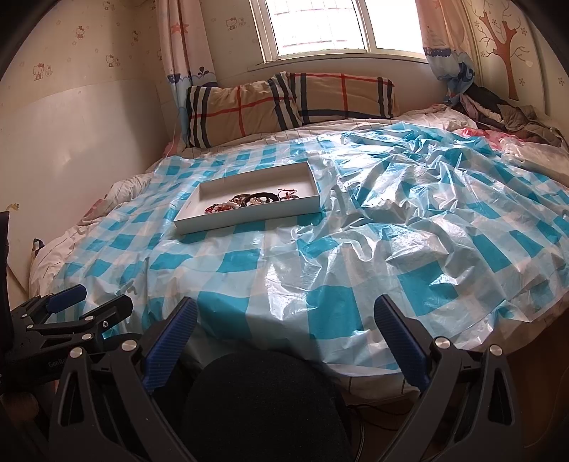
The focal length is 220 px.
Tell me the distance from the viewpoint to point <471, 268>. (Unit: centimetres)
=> About 16.8 cm.
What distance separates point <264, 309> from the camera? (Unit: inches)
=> About 7.9 in.
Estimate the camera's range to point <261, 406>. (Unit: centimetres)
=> About 12.2 cm.
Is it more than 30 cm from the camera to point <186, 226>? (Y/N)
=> Y.
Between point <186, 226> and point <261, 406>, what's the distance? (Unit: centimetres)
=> About 36.5 cm.
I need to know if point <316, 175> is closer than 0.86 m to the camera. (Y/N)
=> Y.
